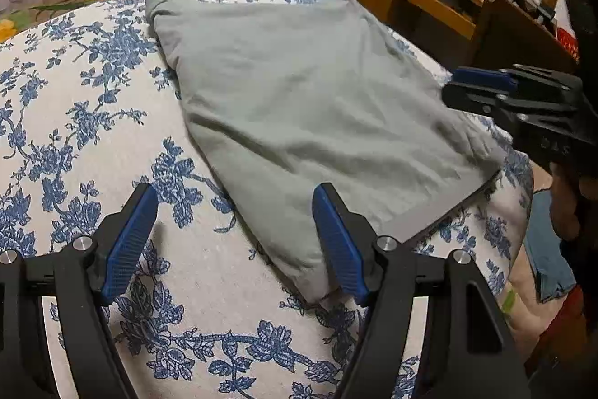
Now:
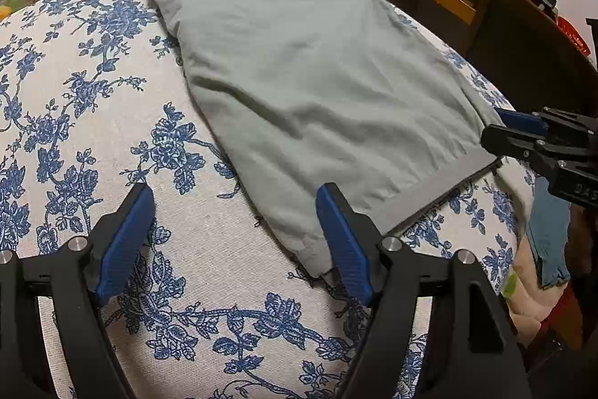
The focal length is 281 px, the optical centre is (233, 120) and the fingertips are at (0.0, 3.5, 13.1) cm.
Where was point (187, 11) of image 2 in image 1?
[186, 44]
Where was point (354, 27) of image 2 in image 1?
[351, 57]
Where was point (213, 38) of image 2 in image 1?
[212, 74]
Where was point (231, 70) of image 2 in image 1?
[228, 108]
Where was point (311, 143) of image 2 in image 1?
[305, 180]
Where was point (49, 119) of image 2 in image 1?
[52, 149]
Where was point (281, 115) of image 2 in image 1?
[276, 152]
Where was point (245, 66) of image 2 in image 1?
[242, 103]
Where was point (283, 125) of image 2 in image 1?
[278, 161]
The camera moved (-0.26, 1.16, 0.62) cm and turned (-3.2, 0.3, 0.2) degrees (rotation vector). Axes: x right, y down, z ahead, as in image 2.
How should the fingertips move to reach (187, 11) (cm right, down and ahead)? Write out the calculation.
Same point in image 1: (186, 44)
Lens distortion: too large to triangulate
Depth ≈ 20.3 cm
Right of the camera ≈ -3.6 cm
Down from the camera ≈ -8.5 cm
From the fingertips = (right, down, depth) − fingertips = (-3.6, -8.5, 20.3) − (0.0, 3.5, 13.1) = (-3.6, -12.0, 7.2) cm
Would the fingertips close on that exact spot? no
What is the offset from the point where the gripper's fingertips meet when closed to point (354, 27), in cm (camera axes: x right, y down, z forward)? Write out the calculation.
Same point in image 1: (351, 57)
Lens distortion: too large to triangulate
Depth ≈ 22.5 cm
Right of the camera ≈ 10.8 cm
Down from the camera ≈ -8.3 cm
From the fingertips = (right, down, depth) − fingertips = (10.8, -8.3, 22.5) − (0.0, 3.5, 13.1) = (10.8, -11.8, 9.4) cm
Would the fingertips close on that exact spot? no
